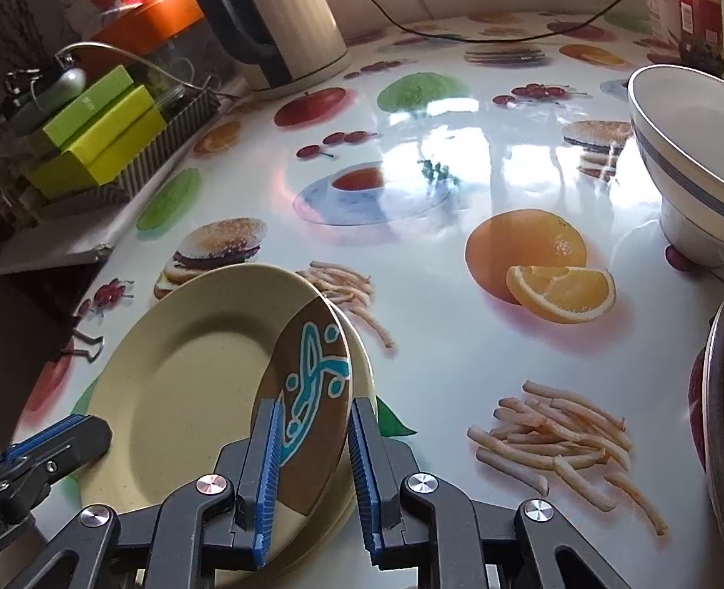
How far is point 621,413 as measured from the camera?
0.404 ft

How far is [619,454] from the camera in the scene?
0.114 m

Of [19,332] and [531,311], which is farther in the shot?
[19,332]

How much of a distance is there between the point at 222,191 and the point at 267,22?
22.4 centimetres

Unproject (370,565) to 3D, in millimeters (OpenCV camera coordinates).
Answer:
(7, 100, 118)

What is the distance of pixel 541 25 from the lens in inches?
15.36

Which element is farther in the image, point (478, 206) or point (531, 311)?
point (478, 206)

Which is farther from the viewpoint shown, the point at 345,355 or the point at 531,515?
the point at 345,355

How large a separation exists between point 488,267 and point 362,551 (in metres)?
0.141

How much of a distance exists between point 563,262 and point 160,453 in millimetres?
207

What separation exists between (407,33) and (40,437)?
2.028 feet

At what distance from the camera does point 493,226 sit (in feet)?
0.659

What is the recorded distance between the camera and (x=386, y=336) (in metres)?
0.180

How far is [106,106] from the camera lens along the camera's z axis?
0.398m

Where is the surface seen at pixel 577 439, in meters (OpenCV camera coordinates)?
(0.085, 0.054, 0.125)

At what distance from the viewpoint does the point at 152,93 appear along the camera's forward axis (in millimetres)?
479

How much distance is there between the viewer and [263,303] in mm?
158

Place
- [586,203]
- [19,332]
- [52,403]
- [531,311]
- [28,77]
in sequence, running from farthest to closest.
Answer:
1. [19,332]
2. [28,77]
3. [52,403]
4. [586,203]
5. [531,311]

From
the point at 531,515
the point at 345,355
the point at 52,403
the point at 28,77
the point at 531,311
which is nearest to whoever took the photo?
the point at 531,515

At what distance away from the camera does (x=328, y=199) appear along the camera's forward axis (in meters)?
0.259

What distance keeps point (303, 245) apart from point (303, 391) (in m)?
0.129

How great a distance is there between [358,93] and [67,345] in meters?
0.377

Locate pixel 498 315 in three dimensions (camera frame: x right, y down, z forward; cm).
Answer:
(6.3, 0.9, 16.9)
